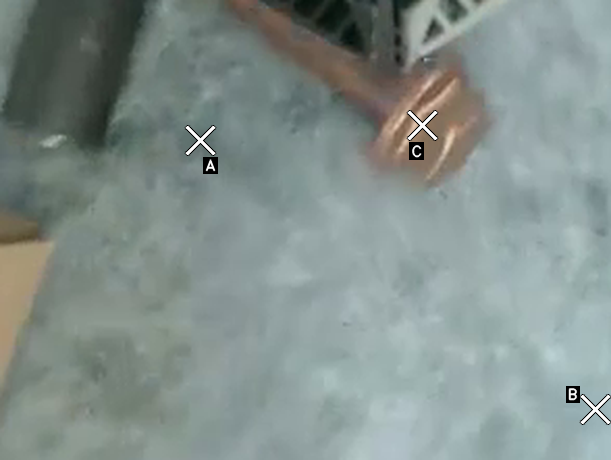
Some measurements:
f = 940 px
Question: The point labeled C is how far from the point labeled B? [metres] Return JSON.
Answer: {"estimate_m": 0.049}

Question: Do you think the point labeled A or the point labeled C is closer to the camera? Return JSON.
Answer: {"estimate": "point labeled C"}

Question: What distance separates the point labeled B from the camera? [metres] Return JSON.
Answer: {"estimate_m": 0.142}

